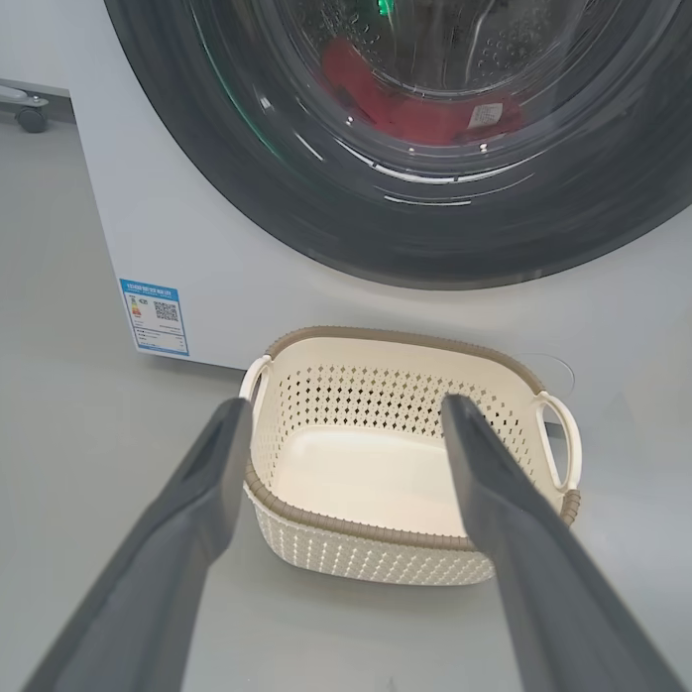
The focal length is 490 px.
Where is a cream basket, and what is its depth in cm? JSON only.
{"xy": [349, 477], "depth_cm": 45.9}
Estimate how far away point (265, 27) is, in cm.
29.5
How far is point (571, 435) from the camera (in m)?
0.38
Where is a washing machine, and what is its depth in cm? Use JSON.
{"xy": [454, 158], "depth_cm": 34.4}
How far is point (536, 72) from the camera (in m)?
0.32
